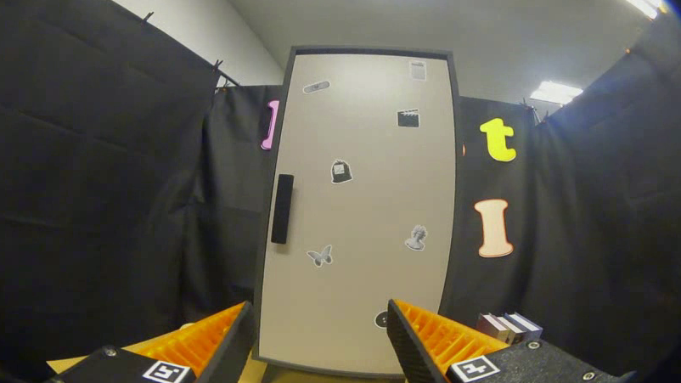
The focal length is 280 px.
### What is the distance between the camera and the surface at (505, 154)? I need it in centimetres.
134.5cm

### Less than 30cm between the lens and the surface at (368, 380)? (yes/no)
no

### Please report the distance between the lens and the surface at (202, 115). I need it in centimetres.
128.1cm

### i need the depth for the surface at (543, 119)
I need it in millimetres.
1252mm

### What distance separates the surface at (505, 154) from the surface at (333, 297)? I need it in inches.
53.4in

